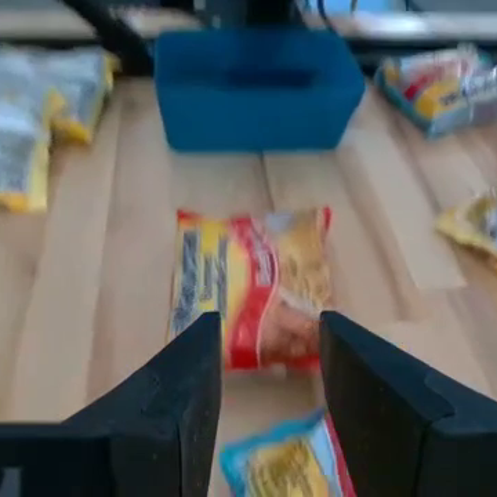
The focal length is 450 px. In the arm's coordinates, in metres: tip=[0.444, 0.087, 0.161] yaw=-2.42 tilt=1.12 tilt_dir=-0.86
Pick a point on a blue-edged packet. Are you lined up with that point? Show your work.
Blue-edged packet: pixel (276, 463)
Spot straight below the gripper: below the image
Gap right in the image: about 0.013 m
Gap up in the image: about 0.012 m
Image right, in the arm's axes = (cos(yaw), sin(yaw)) = (cos(-2.42), sin(-2.42)) = (-0.751, -0.661)
Image up, in the arm's axes = (-sin(yaw), cos(yaw)) = (0.661, -0.751)
Move = gap right * image right + gap up * image up = 0.013 * (-0.751, -0.661) + 0.012 * (0.661, -0.751) = (-0.002, -0.018) m
New position = tip + move = (0.444, 0.087) + (-0.002, -0.018) = (0.442, 0.069) m
Length of the move = sqrt((-0.002)^2 + (-0.018)^2) = 0.018 m
Lined up (within 0.02 m)? 0.018 < 0.02, so yes
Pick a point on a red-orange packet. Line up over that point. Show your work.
Red-orange packet: pixel (253, 282)
Spot straight below the gripper: below the image
Gap right in the image: about 0.004 m
Gap up in the image: about 0.111 m
Image right, in the arm's axes = (cos(yaw), sin(yaw)) = (cos(-2.42), sin(-2.42)) = (-0.751, -0.661)
Image up, in the arm's axes = (-sin(yaw), cos(yaw)) = (0.661, -0.751)
Move = gap right * image right + gap up * image up = 0.004 * (-0.751, -0.661) + 0.111 * (0.661, -0.751) = (0.070, -0.086) m
New position = tip + move = (0.444, 0.087) + (0.070, -0.086) = (0.514, 0.001) m
Length of the move = sqrt(0.070^2 + (-0.086)^2) = 0.111 m
Lined up to begin with (within 0.02 m)? 0.111 >= 0.02, so no
